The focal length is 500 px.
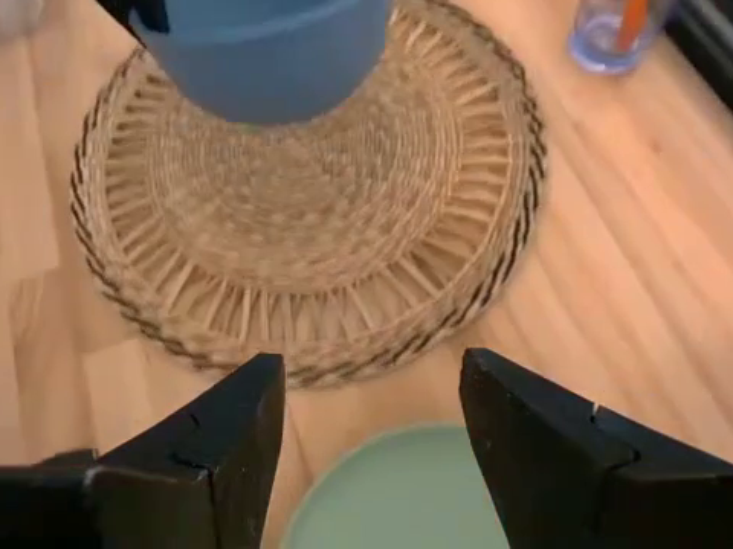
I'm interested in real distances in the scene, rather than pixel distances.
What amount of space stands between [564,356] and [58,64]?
0.500m

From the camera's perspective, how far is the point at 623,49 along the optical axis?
396 millimetres

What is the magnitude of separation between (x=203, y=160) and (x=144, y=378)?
17.7 cm

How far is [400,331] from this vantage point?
0.342 m

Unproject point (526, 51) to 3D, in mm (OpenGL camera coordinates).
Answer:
(134, 189, -430)

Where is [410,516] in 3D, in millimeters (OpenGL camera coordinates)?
(25, -141, -290)

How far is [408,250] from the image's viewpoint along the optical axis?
1.194ft

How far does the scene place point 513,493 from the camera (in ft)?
0.276

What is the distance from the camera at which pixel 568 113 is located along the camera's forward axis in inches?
16.02

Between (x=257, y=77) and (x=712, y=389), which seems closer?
(x=257, y=77)

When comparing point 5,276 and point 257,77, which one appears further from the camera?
point 5,276

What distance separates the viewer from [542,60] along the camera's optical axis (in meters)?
0.426

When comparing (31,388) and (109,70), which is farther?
(109,70)

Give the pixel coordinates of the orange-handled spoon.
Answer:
(629, 19)

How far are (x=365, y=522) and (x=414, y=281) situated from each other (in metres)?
0.159

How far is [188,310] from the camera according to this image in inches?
13.83

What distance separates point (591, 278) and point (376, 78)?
233 millimetres

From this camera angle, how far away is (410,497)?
0.950 ft
